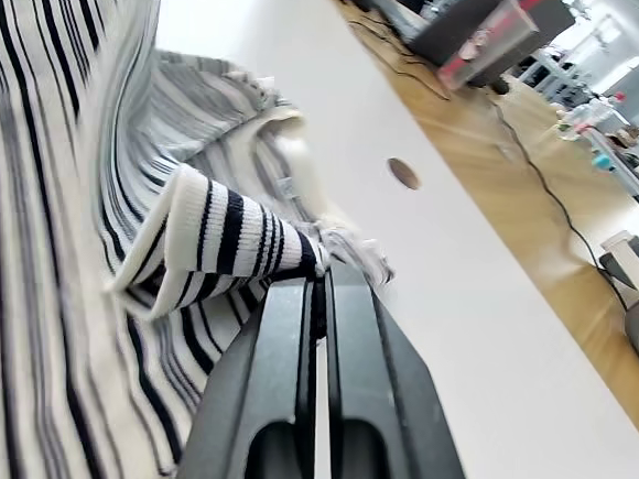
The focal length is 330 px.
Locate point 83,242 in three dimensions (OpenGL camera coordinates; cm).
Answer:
(-10.0, -0.1, -14.3)

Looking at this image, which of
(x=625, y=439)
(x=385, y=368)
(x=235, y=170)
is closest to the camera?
(x=385, y=368)

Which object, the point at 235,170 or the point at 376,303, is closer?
the point at 376,303

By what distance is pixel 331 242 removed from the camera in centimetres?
17.9

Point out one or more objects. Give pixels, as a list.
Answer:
- striped cuff [229,242]

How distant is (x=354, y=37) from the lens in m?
0.540

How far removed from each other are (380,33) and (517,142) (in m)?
0.382

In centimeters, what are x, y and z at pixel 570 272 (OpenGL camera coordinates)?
(35.9, -4.8, -47.3)

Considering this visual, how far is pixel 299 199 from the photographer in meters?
0.238

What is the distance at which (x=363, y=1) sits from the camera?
2.196ft

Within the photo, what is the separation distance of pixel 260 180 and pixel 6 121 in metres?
0.130

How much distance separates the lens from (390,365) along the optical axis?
61mm

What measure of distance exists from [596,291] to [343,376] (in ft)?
1.946

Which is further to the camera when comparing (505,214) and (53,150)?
(505,214)

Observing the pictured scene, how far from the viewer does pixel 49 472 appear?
0.107 m

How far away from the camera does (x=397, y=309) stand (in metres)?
0.242

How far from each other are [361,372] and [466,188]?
0.440m

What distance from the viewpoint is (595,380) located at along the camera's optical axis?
339 mm
